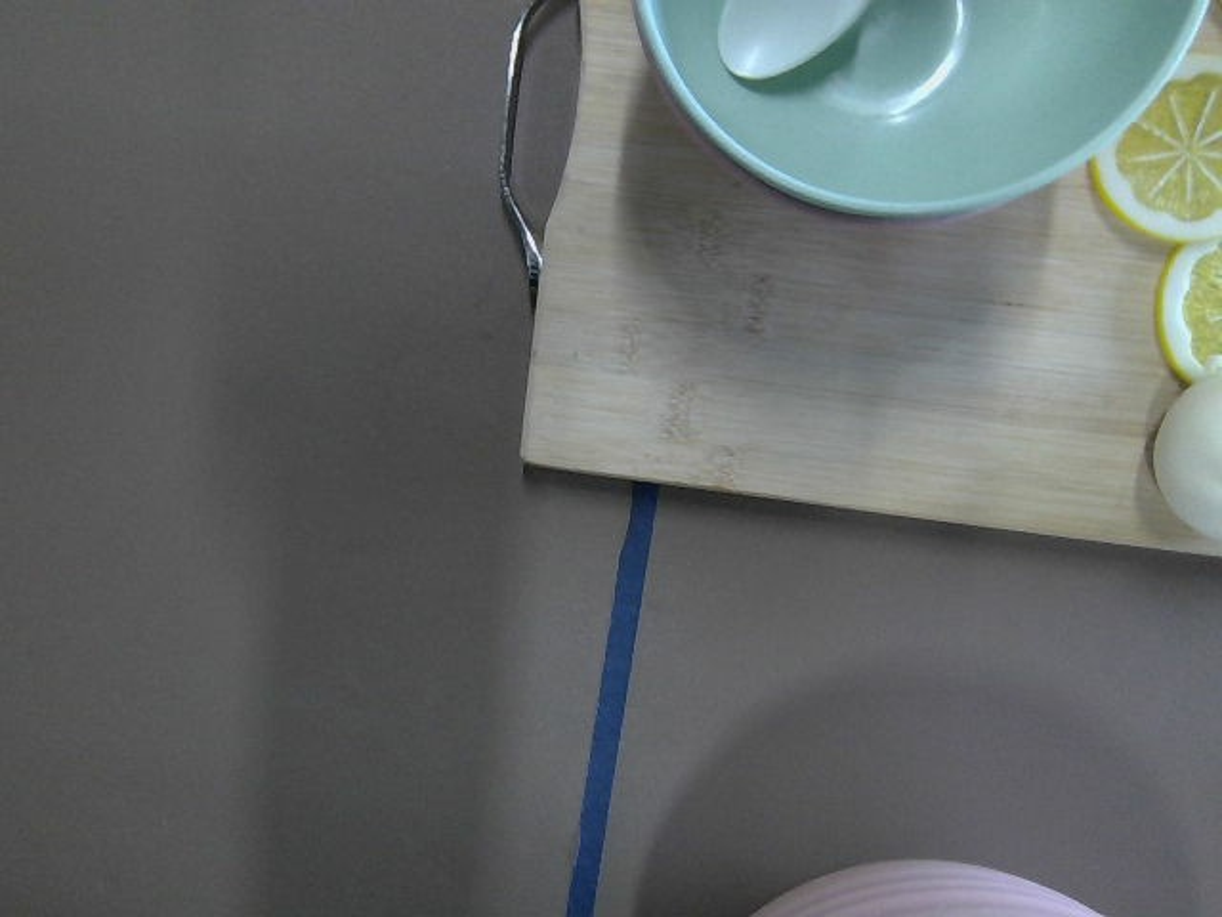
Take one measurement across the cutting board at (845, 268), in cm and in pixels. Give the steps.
True span ≈ 19.8 cm
Opposite edges: (546, 228), (1152, 311)
Apparent span = √((1152 − 546)² + (311 − 228)²) = 612 px
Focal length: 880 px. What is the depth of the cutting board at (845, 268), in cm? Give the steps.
Distance from the camera = focal length × true span / apparent span = 880 × 19.8 / 612 = 28.5 cm
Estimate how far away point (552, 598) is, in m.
0.315
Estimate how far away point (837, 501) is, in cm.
29.5
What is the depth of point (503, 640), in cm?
31.7
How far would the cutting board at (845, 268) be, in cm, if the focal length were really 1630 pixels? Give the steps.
Distance from the camera = focal length × true span / apparent span = 1630 × 19.8 / 612 = 52.7 cm
